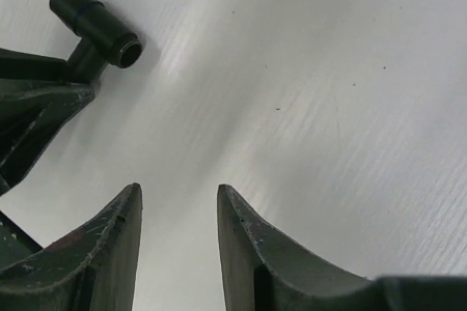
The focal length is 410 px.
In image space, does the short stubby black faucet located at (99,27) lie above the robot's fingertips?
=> yes
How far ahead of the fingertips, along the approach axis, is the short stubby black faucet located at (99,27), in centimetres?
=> 12.4 cm
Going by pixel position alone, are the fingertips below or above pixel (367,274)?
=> above
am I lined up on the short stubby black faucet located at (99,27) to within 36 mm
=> no
